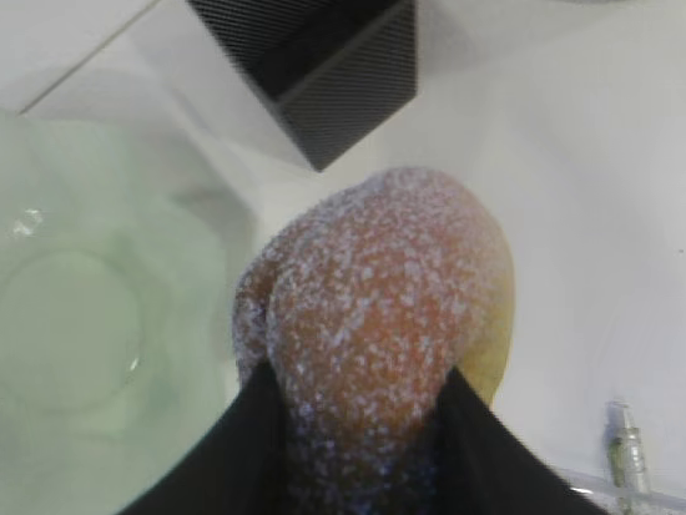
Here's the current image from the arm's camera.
The bread at column 376, row 299 and the plate at column 57, row 331: distance, in metres?
0.287

What distance is the bread at column 376, row 299 from the camera at, in metres?
0.103

Which is the more faraway one, the spot at column 183, row 504 or the plate at column 57, row 331?
plate at column 57, row 331

what depth is the spot at column 70, row 154 at
Use metres.
0.311

So how far away from us is the spot at column 126, row 248 in this picture, in metres?
0.335

Work out how far the spot at column 294, row 420 is from the camera's viewpoint. Use metres.
0.100

Compared with the spot at column 427, row 514, is the spot at column 671, row 297 farther from the camera? Write 1 for yes and 0 for no.
1

